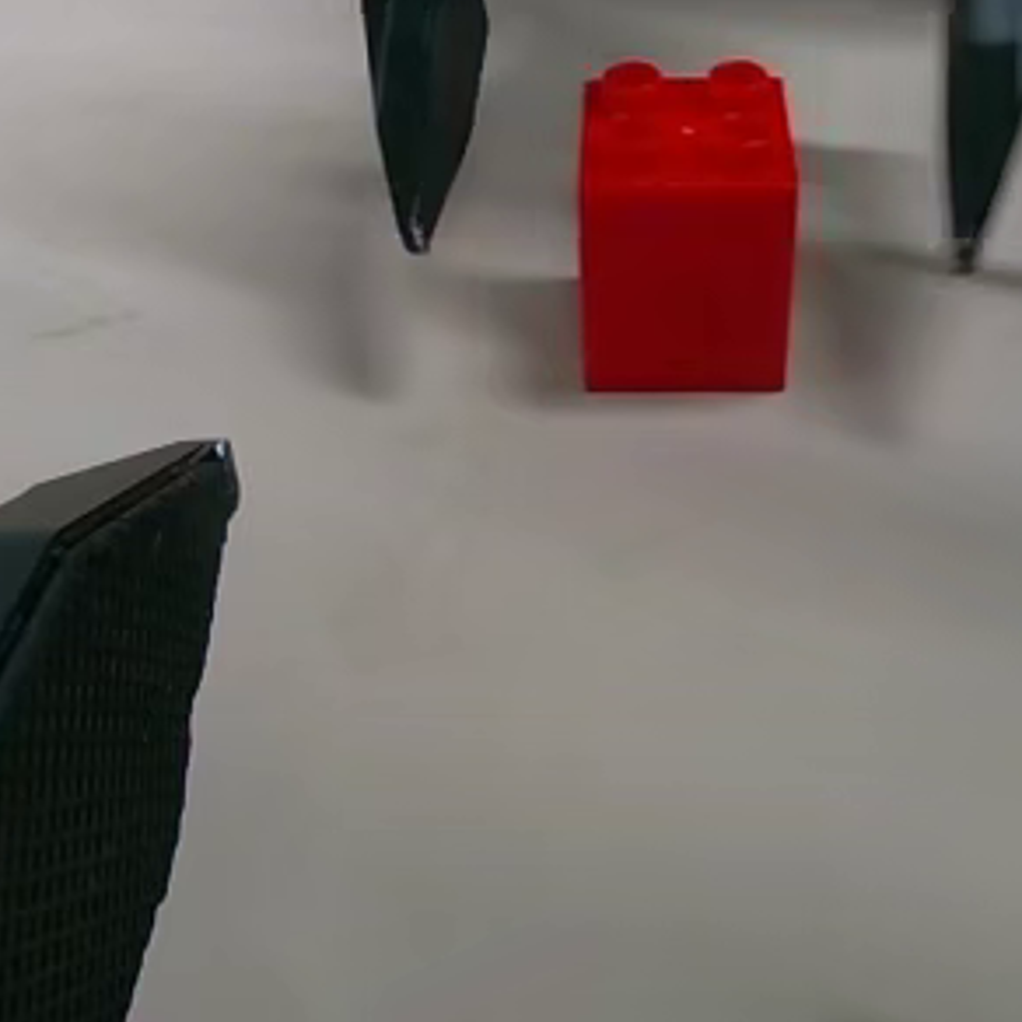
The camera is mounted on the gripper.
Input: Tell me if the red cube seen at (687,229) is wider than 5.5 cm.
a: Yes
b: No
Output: b
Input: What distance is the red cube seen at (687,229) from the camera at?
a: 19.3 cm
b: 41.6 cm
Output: a
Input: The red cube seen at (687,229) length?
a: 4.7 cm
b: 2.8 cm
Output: a
